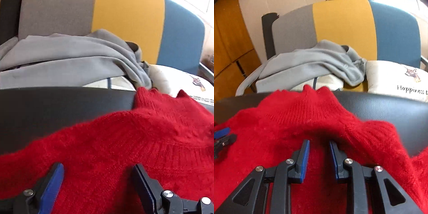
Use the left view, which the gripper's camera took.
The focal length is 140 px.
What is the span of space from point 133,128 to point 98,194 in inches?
2.83

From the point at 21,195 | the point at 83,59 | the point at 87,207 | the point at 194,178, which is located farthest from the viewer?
the point at 83,59

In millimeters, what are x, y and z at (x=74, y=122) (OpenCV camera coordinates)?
(-40, 18, 165)

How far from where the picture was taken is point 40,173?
0.092 m

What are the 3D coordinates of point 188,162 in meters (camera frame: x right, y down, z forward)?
(0.089, 0.055, 0.121)

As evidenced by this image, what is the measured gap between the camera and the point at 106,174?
100 millimetres

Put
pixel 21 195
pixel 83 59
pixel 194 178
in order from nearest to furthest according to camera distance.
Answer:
pixel 21 195 → pixel 194 178 → pixel 83 59

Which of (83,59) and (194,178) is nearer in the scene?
(194,178)

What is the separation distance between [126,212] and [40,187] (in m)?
0.066

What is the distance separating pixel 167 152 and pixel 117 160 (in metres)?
0.055

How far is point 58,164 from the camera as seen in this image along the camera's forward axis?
9.4cm

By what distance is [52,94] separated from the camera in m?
0.200

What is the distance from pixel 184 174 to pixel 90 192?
92 millimetres

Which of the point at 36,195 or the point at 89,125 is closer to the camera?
the point at 36,195

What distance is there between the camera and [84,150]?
114 mm

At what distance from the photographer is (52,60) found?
412 millimetres

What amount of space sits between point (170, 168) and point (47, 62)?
1.373ft

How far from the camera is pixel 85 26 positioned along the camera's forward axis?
584 millimetres

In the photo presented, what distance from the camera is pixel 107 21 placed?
58.6 cm

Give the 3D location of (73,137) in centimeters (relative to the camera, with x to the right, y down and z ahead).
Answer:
(-3.1, 2.8, 12.3)

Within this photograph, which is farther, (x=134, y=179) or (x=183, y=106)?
(x=183, y=106)

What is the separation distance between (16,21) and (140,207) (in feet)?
2.807

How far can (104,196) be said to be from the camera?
8.8 centimetres
